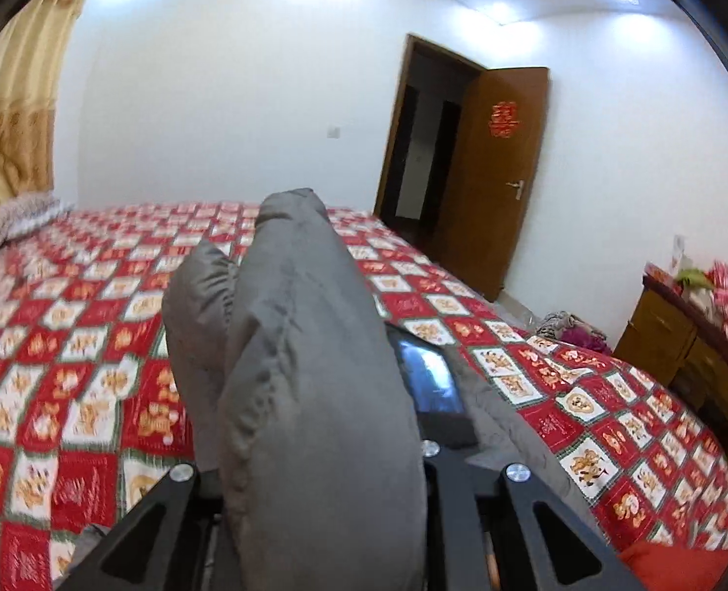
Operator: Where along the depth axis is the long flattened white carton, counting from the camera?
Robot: Not found.
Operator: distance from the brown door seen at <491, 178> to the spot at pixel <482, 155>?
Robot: Around 0.24 metres.
